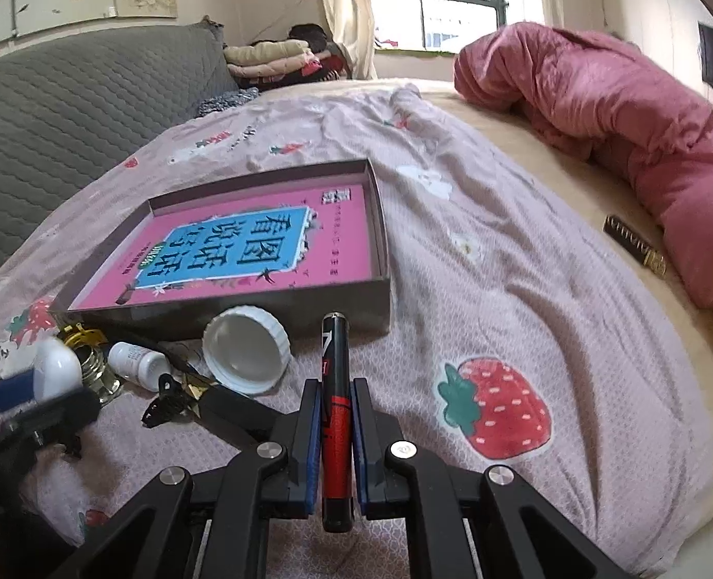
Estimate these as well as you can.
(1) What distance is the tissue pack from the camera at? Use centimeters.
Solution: I can't spot any tissue pack.
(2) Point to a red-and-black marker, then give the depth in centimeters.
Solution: x=334, y=410, 10.0 centimeters
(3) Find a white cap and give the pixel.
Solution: x=246, y=355
